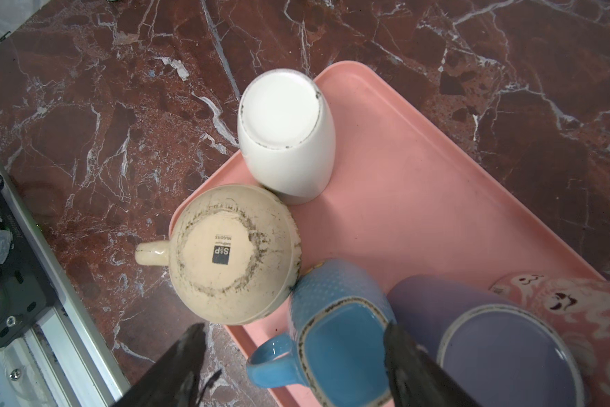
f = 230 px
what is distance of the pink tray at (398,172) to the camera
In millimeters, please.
234
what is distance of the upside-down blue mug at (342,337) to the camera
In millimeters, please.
120
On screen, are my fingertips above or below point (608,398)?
above
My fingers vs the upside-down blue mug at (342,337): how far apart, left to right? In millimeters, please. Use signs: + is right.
25
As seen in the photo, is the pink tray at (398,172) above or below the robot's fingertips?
above
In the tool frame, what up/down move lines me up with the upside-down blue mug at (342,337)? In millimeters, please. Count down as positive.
25
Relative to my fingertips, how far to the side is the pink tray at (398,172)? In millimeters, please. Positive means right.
105
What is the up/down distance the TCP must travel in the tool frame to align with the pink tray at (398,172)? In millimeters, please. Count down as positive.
-8
